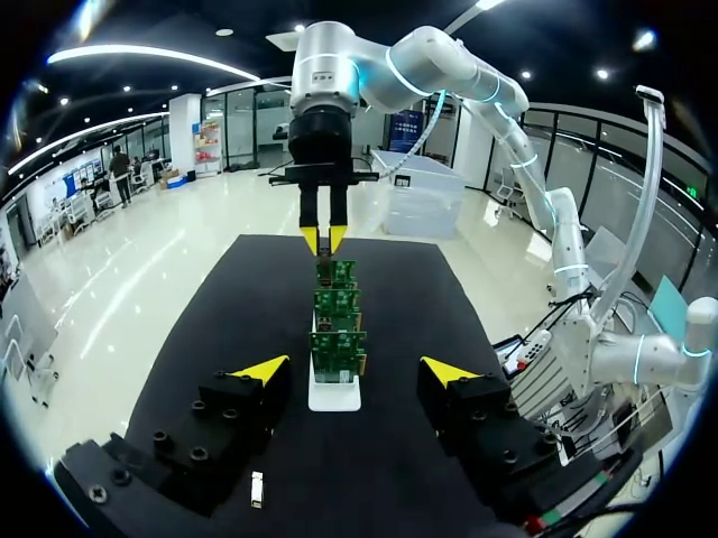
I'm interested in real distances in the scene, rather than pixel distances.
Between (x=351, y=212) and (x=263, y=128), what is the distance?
3.753 m

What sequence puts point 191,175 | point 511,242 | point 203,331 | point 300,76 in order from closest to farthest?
1. point 300,76
2. point 203,331
3. point 511,242
4. point 191,175

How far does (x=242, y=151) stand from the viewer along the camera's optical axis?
4706 millimetres

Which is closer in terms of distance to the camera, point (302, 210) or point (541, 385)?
point (302, 210)

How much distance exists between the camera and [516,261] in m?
2.400

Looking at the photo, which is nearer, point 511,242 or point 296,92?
point 296,92

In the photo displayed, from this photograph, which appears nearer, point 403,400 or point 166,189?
point 403,400

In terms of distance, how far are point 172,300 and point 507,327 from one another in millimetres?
2604

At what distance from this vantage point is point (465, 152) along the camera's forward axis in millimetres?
4523

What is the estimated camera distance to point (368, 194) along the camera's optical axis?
3061 millimetres

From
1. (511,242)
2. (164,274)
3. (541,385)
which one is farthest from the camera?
(511,242)

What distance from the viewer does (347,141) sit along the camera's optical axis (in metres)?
0.221

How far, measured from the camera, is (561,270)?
0.528m

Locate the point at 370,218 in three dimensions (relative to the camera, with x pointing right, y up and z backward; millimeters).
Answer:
(115, 681, -2883)

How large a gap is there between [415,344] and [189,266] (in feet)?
7.339

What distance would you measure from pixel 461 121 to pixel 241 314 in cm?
598.0

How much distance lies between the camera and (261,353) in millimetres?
384

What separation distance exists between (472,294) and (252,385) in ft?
6.542

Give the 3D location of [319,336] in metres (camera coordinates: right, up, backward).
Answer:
(-0.048, -0.073, -0.258)

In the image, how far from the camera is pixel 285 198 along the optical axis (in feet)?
10.933

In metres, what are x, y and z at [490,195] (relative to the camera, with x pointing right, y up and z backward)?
(3.167, 1.893, -4.947)

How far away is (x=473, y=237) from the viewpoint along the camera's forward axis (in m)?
2.791

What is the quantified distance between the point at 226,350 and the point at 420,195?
7.571ft
